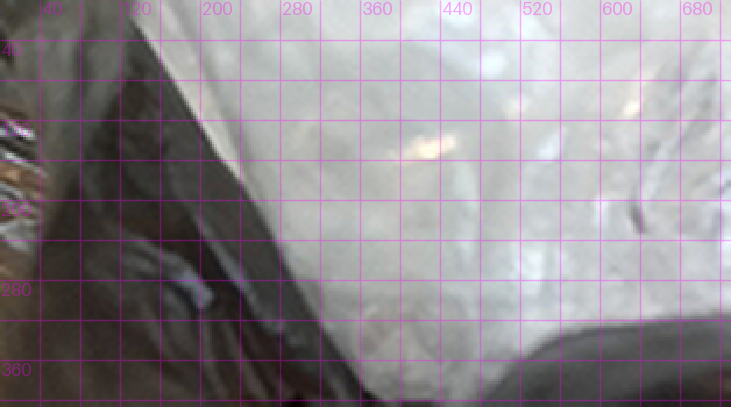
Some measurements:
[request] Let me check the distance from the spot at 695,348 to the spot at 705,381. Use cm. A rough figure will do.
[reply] about 3 cm
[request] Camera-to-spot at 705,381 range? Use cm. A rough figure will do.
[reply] about 10 cm
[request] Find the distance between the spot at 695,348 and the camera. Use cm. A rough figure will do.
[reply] about 12 cm
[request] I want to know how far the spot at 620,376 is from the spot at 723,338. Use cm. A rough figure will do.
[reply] about 5 cm
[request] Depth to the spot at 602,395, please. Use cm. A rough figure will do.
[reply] about 10 cm
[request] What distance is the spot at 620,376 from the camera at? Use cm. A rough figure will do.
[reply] about 11 cm
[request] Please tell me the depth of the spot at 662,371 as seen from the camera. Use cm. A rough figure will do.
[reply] about 11 cm
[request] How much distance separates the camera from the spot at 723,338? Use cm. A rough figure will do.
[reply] about 13 cm
